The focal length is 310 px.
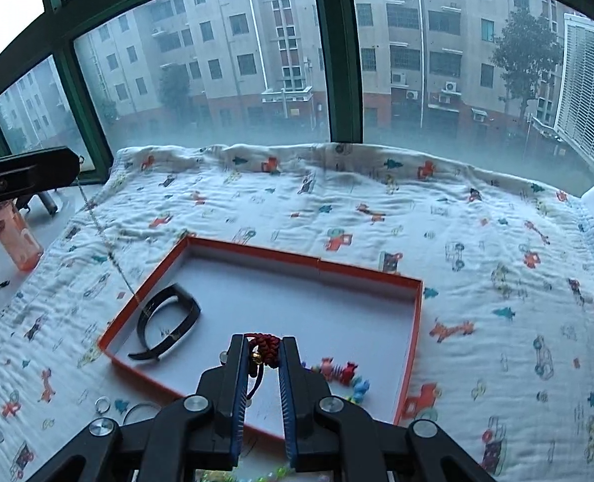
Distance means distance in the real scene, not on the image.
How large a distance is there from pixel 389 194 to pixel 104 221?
0.50m

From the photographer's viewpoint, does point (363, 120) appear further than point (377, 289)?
Yes

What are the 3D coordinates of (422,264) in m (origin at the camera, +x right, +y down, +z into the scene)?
(0.154, 0.027, 0.353)

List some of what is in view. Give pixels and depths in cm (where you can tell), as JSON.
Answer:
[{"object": "small ring", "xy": [101, 405]}, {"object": "red braided cord bracelet", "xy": [265, 346]}, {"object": "black band", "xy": [169, 323]}, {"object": "chain", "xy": [104, 238]}, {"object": "orange-rimmed tray", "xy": [309, 263], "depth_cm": 34.3}]

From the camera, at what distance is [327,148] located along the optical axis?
0.50 meters

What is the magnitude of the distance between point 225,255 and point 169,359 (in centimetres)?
15.1

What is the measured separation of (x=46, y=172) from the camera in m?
0.09

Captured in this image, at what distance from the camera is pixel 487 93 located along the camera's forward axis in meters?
0.40

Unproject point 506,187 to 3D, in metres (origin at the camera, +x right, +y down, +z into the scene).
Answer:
(0.372, -0.100, 0.445)

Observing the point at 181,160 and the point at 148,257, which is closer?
the point at 148,257

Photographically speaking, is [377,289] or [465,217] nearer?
[377,289]

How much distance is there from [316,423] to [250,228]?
37.2 cm

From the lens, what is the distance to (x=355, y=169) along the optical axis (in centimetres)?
49.8

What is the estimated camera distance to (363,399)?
0.24 metres

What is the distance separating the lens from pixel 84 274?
1.289 feet

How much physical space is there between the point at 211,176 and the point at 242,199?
4.18 inches

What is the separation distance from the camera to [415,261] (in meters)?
0.36

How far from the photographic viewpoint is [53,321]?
324mm
